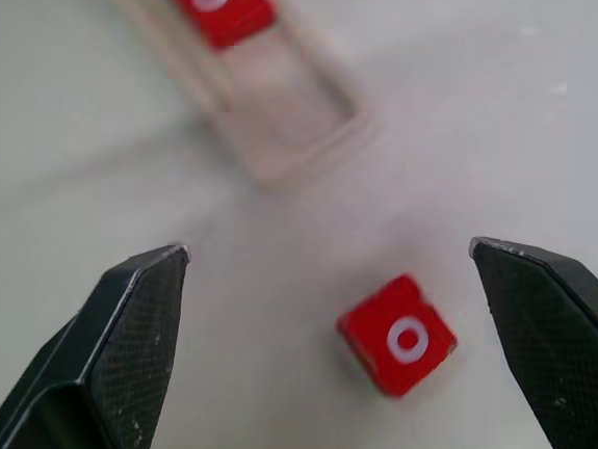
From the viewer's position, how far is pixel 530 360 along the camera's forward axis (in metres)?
0.08

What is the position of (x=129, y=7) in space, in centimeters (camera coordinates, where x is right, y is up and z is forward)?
(-6.4, 8.2, 15.3)

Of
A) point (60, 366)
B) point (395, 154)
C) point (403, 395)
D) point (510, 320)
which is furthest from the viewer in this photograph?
point (395, 154)

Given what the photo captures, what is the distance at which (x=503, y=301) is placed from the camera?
3.52 inches

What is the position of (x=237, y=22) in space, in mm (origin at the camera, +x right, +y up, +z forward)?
(-24, 78, 158)

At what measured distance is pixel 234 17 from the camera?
0.16m

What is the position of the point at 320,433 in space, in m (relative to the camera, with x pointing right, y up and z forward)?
(0.006, -0.060, 0.116)

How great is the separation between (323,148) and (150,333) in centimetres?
9.7

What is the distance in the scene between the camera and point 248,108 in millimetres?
150

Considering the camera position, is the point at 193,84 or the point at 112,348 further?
the point at 193,84

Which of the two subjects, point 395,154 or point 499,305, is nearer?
point 499,305

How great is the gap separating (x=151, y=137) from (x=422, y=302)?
0.11 metres

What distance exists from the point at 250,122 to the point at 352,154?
3.9 centimetres

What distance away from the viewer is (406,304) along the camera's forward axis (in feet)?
0.42

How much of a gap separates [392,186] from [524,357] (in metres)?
0.08

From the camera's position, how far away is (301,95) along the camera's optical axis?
15.5cm

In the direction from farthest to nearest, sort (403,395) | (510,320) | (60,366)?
1. (403,395)
2. (510,320)
3. (60,366)

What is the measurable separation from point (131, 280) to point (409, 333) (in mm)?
86

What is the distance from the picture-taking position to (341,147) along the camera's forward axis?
152 mm

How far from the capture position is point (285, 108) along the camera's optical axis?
152 millimetres

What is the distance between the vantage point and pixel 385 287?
132 millimetres

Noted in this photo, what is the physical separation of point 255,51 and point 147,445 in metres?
0.14

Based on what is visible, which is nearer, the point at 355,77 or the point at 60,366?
the point at 60,366
